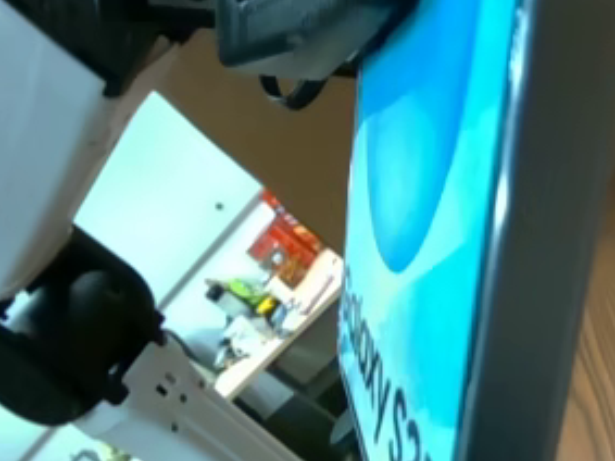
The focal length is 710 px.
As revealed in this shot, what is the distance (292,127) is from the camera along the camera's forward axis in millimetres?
972

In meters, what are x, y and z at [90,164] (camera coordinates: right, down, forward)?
(-0.095, -0.029, 0.331)

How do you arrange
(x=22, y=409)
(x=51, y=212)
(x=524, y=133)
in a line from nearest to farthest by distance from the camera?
1. (x=524, y=133)
2. (x=51, y=212)
3. (x=22, y=409)

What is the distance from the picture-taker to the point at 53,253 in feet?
1.262

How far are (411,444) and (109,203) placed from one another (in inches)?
109.98

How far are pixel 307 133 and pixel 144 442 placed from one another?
611mm

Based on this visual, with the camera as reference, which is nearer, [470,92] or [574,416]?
[470,92]

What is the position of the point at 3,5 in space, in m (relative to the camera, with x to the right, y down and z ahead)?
(-0.109, -0.081, 0.275)

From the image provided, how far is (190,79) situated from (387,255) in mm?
929

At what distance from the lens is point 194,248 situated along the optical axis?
278.8 cm

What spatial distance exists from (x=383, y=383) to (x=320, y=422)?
9.318 feet

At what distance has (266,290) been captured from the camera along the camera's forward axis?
2.621m

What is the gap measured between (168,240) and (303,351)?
0.670m

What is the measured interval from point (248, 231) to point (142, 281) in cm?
229.6

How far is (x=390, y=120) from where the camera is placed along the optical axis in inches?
3.15

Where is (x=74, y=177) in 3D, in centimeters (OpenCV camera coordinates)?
(-10.2, -2.3, 32.9)

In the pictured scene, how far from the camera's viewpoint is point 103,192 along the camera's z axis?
107.98 inches

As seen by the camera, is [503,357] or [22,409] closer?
[503,357]

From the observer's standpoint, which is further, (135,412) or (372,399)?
(135,412)

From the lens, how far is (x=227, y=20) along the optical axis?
124mm

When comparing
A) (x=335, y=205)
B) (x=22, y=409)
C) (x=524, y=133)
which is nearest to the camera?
(x=524, y=133)

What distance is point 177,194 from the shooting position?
2.718 meters

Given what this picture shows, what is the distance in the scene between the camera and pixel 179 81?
97.5cm
